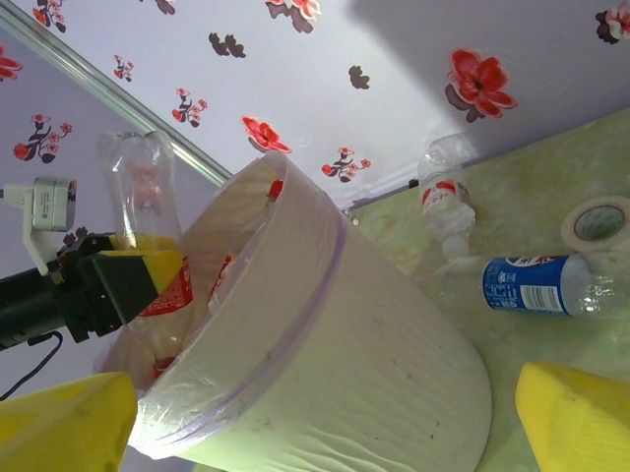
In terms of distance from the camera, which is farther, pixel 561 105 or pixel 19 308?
pixel 561 105

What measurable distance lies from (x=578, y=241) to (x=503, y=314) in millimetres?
109

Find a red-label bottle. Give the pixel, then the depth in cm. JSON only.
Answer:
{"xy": [444, 202], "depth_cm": 52.3}

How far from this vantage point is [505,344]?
1.317 feet

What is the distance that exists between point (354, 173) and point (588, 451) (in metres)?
0.73

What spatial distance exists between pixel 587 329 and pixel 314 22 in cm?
51.0

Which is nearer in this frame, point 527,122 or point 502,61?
point 502,61

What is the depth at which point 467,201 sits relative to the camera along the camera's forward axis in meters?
0.53

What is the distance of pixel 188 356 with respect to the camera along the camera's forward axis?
21.5 centimetres

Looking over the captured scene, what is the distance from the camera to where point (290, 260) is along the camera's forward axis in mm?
241

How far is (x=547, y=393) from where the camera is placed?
81mm

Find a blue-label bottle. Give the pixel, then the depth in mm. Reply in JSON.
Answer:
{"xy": [536, 286], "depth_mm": 350}

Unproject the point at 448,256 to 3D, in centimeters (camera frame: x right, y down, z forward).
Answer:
(16.3, 2.4, 47.9)

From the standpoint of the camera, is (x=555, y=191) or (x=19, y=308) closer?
(x=19, y=308)

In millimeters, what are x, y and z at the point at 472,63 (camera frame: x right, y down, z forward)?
(208, -233, 510)

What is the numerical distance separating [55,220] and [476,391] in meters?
0.39

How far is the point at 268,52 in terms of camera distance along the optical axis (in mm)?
620

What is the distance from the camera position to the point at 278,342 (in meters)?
0.24

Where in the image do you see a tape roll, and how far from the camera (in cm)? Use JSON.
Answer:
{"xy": [601, 221], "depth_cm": 36.3}

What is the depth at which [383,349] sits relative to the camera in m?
0.28
